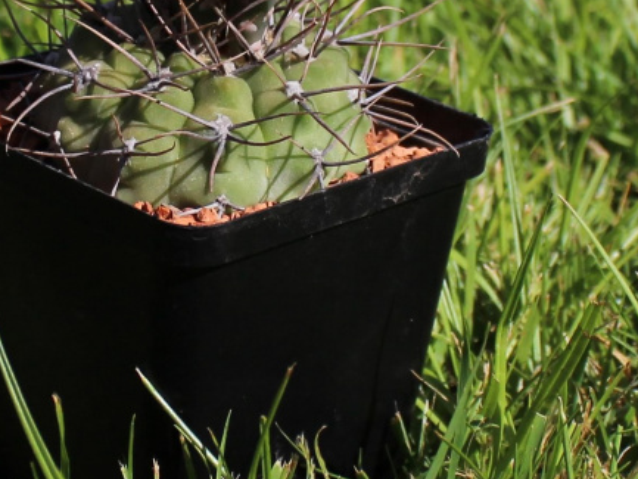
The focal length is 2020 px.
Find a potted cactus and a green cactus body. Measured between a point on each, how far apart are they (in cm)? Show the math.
Potted cactus: pixel (195, 187), depth: about 35.5 cm
Green cactus body: pixel (204, 123), depth: about 35.3 cm
Gap across the image: about 1.2 cm
Depth gap = 35.5 - 35.3 = 0.2 cm
Straight-line distance = sqrt(gap across the image^2 + depth gap^2) = sqrt(1.2^2 + 0.2^2) = 1.2 cm
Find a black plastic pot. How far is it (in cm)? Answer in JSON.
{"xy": [183, 302], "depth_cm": 34.8}
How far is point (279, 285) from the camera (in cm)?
36.0
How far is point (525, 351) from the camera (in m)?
0.402
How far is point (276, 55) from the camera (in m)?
0.364
